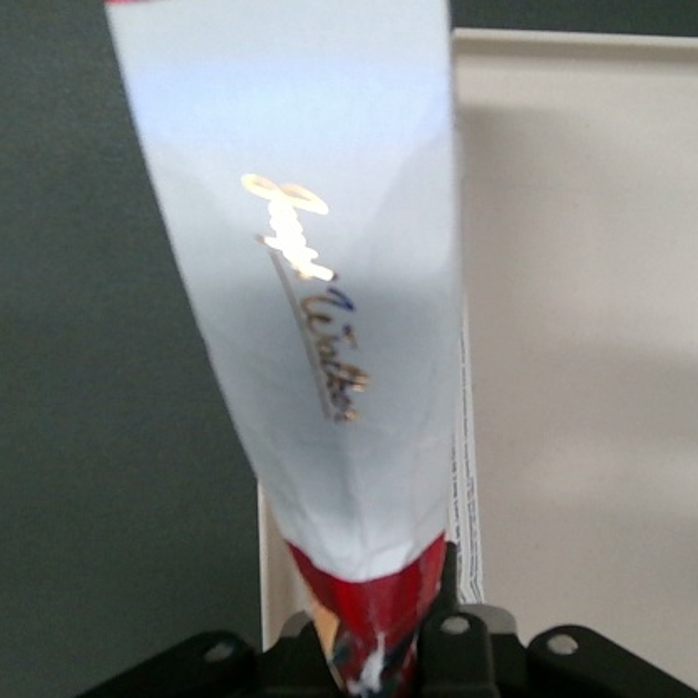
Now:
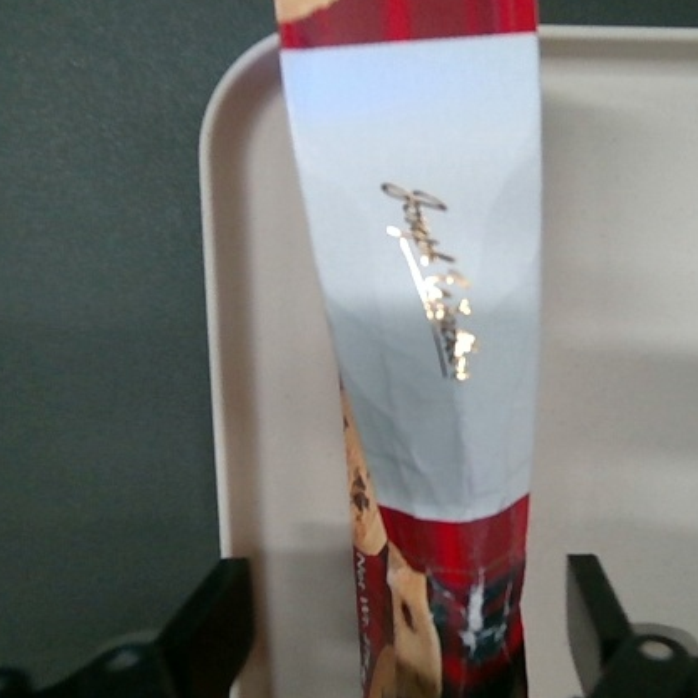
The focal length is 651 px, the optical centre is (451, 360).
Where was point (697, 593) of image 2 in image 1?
[646, 507]
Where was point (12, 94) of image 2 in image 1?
[93, 76]
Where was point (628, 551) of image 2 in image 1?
[589, 469]
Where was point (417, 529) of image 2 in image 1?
moved
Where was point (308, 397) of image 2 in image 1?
hidden
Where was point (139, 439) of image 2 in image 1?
[188, 363]
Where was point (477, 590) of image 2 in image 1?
moved
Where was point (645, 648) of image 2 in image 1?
on the gripper
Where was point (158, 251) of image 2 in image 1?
hidden
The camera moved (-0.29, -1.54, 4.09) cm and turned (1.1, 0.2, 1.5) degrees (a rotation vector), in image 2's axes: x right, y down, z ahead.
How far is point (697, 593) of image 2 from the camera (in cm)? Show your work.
In image 1: (646, 507)
Lens distortion: small
With the camera's turn undone = (646, 507) rotated by (-1.1, -0.2, -1.5) degrees = (648, 515)
Shift in y = 515 - 593 = -78 px
Pixels from centre = 515 - 360 = 155 px
Depth = (focal length * move down - pixels from centre * move ahead) / shift = (651 * (-1.54) - 155 * 4.09) / (-78) = (-1002.54 - 633.95) / (-78) = -1636.49 / (-78) = 21.0 cm
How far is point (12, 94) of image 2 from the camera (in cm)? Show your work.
In image 1: (93, 76)
Lens distortion: small
With the camera's turn undone = (93, 76) rotated by (-1.1, -0.2, -1.5) degrees = (86, 100)
Shift in x = 86 - 12 = 74 px
Pixels from centre = 86 - 451 = -365 px
Depth = (focal length * move right - pixels from centre * move ahead) / shift = (651 * (-0.29) - (-365) * 4.09) / 74 = (-188.79 - (-1492.85)) / 74 = 1304.06 / 74 = 17.6 cm
